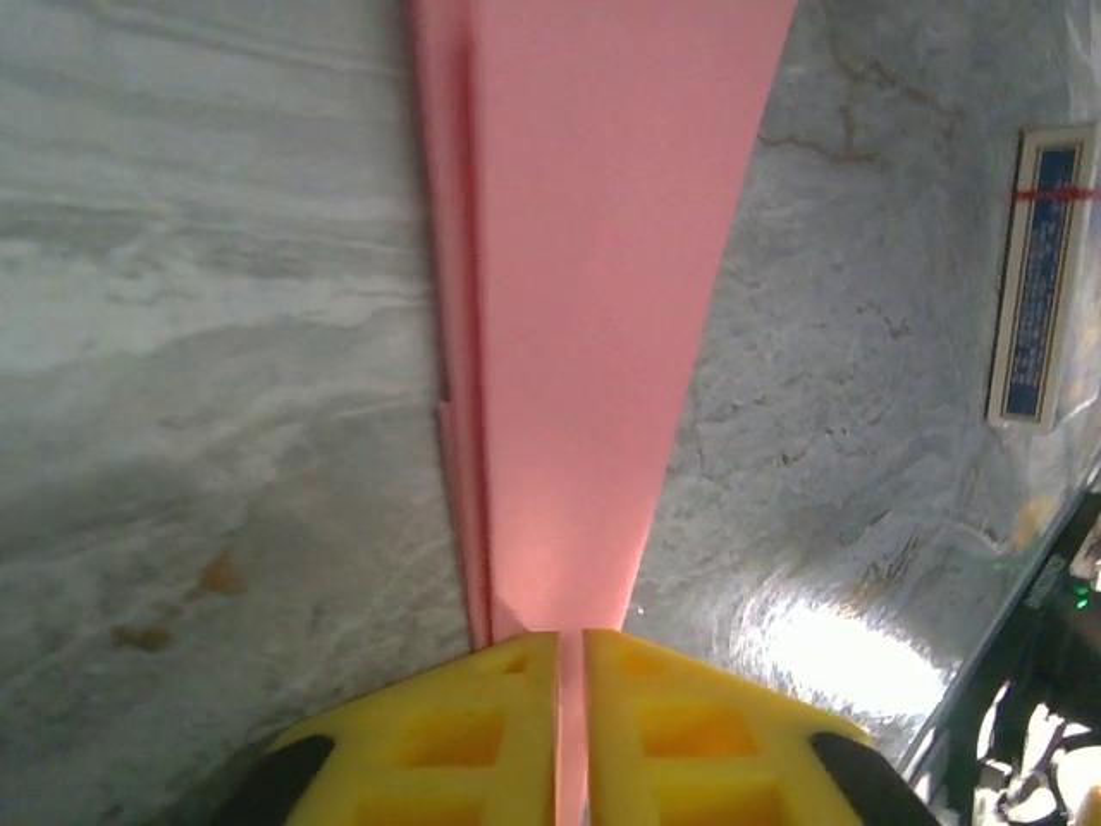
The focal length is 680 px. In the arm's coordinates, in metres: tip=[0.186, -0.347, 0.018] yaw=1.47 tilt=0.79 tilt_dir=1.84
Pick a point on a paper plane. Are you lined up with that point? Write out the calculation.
Paper plane: pixel (602, 258)
Going straight down, the gripper lands at: (548, 656)
Error right in the picture ~ 0.009 m
Error up in the picture ~ 0.055 m
Picture right, in the arm's axes = (cos(yaw), sin(yaw)) = (cos(1.47), sin(1.47)) = (0.101, 0.995)
Picture up, in the arm's axes = (-sin(yaw), cos(yaw)) = (-0.995, 0.101)
Move = error right * picture right + error up * picture up = 0.009 * (0.101, 0.995) + 0.055 * (-0.995, 0.101) = (-0.054, 0.015) m
Goal = tip + move = (0.186, -0.347) + (-0.054, 0.015) = (0.132, -0.332) m
Distance to move = sqrt((-0.054)**2 + 0.015**2) = 0.056 m
Lined up (within 0.02 m)? 0.056 >= 0.02, so no
